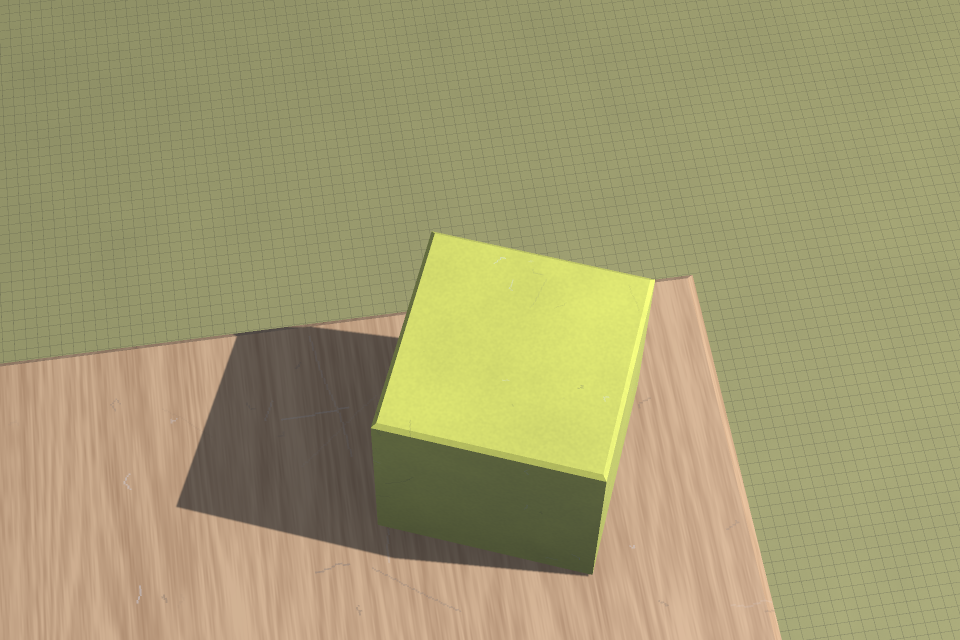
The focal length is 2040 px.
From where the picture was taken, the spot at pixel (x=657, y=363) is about 511 millimeters away.
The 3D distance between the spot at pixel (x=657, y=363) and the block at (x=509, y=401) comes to 76 millimeters.
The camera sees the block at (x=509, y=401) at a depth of 446 millimeters.
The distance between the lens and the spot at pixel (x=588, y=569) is 479 millimeters.
